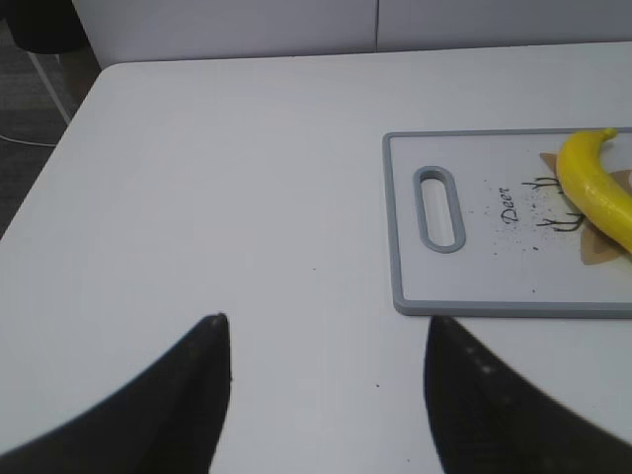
Find the depth of the board at pixel (x=474, y=286). -> 39.8 centimeters
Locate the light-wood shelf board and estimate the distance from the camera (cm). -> No light-wood shelf board visible
